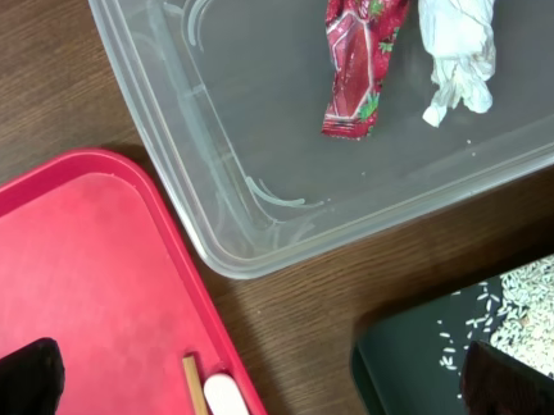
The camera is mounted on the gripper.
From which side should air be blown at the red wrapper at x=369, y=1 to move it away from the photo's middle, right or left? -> left
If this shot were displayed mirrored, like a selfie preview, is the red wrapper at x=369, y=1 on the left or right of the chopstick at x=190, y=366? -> left
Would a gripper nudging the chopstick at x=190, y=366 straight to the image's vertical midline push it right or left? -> right
